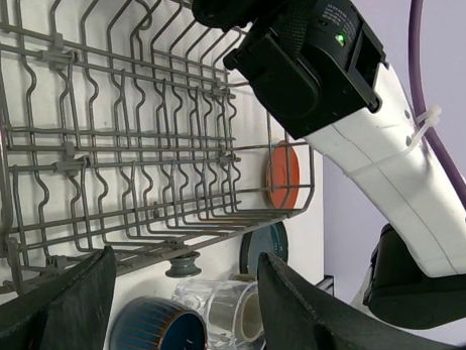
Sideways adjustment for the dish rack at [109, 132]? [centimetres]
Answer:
left 7.8 centimetres
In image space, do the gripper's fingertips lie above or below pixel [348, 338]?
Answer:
above
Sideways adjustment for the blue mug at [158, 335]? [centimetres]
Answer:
left 3.1 centimetres
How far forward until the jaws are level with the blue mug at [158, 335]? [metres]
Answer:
about 0.050 metres
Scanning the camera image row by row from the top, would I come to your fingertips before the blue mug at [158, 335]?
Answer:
yes
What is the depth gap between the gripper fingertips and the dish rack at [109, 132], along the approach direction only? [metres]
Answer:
about 0.194 metres
